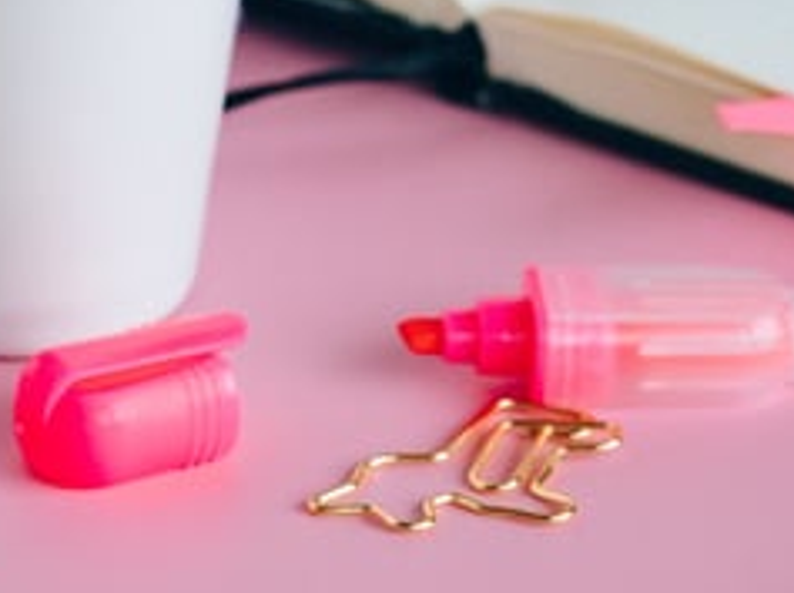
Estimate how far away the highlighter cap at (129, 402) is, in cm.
83.5
